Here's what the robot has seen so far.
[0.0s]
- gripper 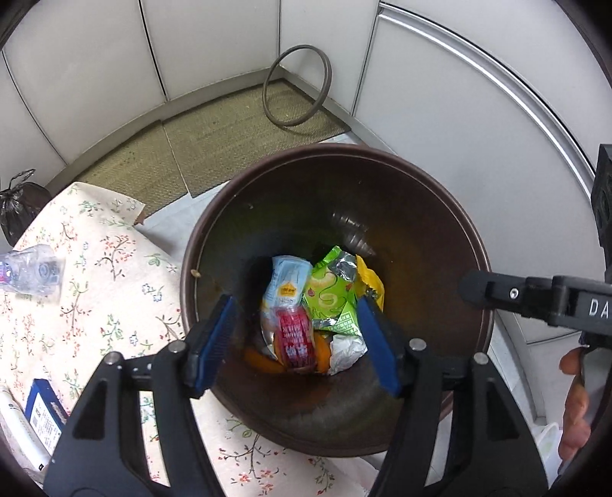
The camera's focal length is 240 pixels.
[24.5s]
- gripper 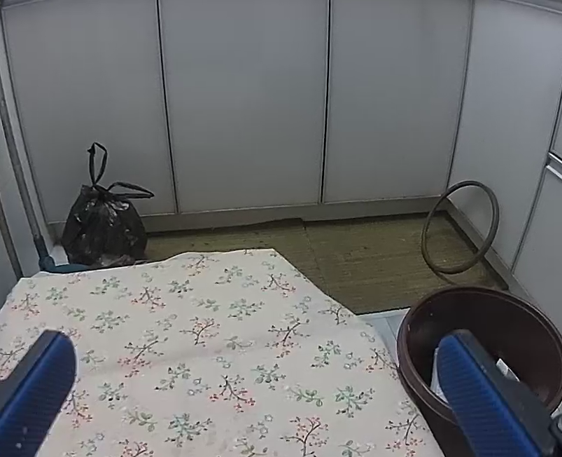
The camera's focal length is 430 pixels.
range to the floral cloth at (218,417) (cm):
46.4
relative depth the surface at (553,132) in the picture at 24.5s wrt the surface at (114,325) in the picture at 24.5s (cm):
18.0
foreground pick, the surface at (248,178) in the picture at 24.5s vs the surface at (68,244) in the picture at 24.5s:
surface at (68,244) in the picture at 24.5s
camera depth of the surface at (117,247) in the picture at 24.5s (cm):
95.8
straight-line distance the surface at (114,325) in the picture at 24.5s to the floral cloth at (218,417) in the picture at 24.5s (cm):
21.3
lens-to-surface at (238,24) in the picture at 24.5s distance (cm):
90.7
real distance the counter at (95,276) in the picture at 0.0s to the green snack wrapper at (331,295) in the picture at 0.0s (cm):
30.3
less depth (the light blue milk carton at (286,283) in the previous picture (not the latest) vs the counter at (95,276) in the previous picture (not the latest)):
counter
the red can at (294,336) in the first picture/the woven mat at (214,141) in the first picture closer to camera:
red can
